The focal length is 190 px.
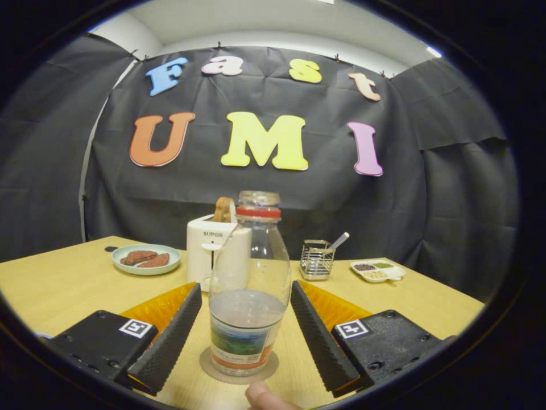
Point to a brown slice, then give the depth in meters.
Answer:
[223,209], 0.397 meters

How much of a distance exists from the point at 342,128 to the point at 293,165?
0.333 meters

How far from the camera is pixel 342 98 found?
30.44 inches

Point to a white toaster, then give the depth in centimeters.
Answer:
(207, 250), 32.4 centimeters

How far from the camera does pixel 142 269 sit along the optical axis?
316 mm

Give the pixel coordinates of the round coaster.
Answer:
(218, 375)

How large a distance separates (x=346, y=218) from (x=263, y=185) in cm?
36.7

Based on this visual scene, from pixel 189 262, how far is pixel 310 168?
0.583 m

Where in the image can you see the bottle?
(250, 285)

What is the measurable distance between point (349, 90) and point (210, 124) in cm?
78.6

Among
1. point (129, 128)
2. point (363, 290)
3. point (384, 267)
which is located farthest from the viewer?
point (129, 128)

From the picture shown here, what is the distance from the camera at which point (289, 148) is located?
2.371 feet

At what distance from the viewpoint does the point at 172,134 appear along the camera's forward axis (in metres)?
0.693

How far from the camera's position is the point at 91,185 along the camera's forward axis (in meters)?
0.617

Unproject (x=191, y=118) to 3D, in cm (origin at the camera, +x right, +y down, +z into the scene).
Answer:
(-35.1, -45.7, 70.5)

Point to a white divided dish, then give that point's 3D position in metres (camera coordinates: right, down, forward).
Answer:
[378,270], at (0.315, 0.210, 0.449)

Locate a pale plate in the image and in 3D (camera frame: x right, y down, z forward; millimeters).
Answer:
(122, 263), at (-369, 166, 331)

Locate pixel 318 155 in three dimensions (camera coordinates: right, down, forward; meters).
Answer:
(0.192, -0.233, 0.730)

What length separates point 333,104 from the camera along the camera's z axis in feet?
2.514

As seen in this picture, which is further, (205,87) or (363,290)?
(205,87)

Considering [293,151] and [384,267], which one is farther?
[293,151]

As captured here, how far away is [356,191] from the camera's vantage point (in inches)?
28.84

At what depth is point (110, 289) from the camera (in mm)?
220
